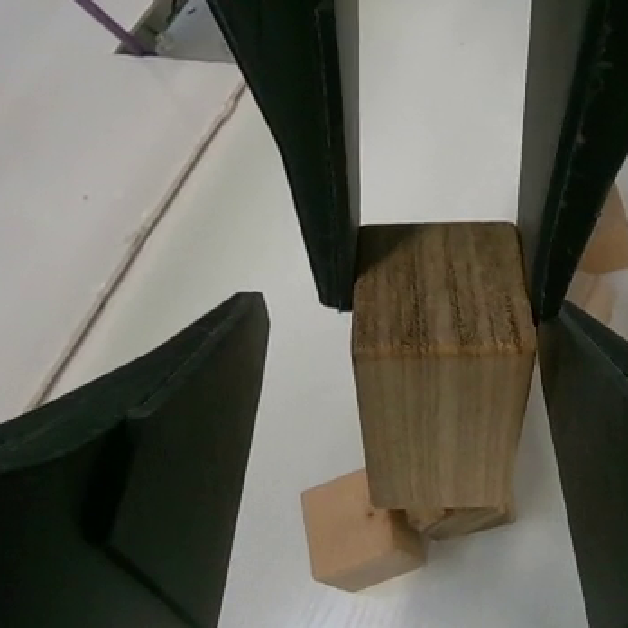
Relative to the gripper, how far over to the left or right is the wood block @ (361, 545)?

left: 0.012 m

